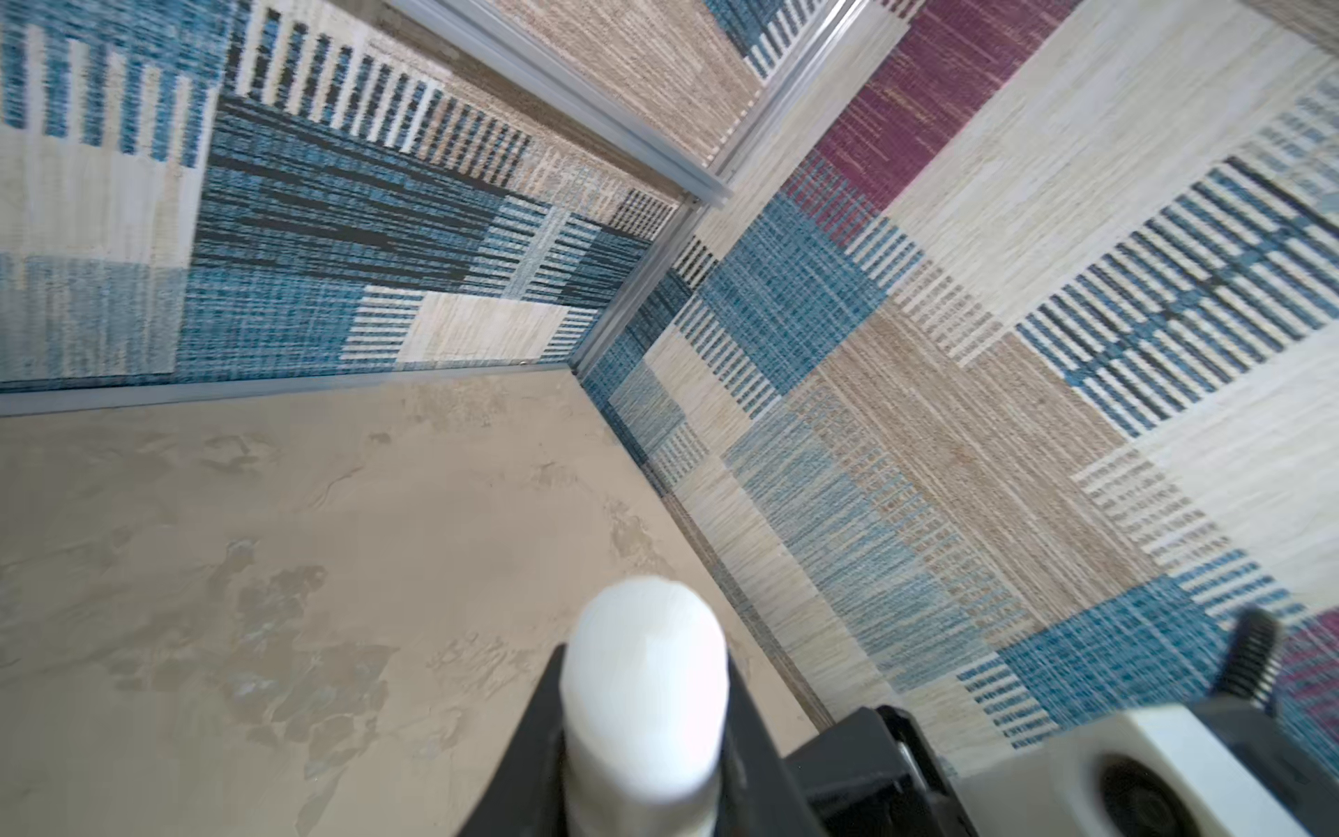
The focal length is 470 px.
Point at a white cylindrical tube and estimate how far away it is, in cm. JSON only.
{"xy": [644, 684], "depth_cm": 6.0}
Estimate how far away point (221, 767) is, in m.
0.297
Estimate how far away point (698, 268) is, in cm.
76.4
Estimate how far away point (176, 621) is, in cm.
32.4
